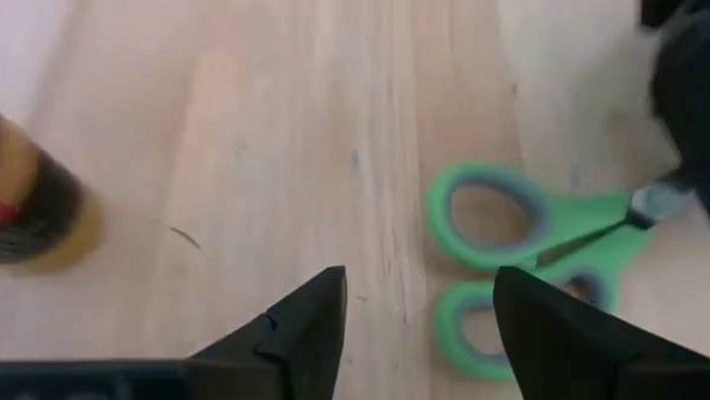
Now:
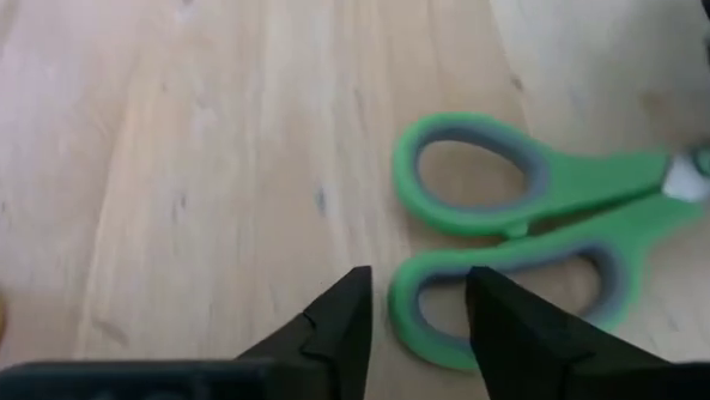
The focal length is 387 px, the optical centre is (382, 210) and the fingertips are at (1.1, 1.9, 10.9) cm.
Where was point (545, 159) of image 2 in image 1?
[545, 202]
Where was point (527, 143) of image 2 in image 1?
[531, 188]
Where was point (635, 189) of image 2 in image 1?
[608, 224]
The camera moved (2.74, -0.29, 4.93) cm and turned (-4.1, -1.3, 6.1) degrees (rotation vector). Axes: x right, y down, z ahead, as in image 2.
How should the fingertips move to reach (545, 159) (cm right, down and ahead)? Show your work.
In image 1: (545, 202)
Lens distortion: small
Without the rotation = (545, 202) rotated by (4.1, 1.3, -6.1) degrees = (553, 156)
Parallax in x = 553 - 545 = 8 px, too small to triangulate
Estimated depth ≈ 11.9 cm
Right of the camera = (x - centre x) × depth / focal length = (545 - 382) × 11.9 / 387 = 5.0 cm
Down from the camera = (y - centre y) × depth / focal length = (159 - 210) × 11.9 / 387 = -1.6 cm
From the fingertips = (right, down, depth) - fingertips = (5.0, -1.6, 11.9) - (1.1, 1.9, 10.9) = (3.9, -3.5, 1.0) cm
Between the fingers? no
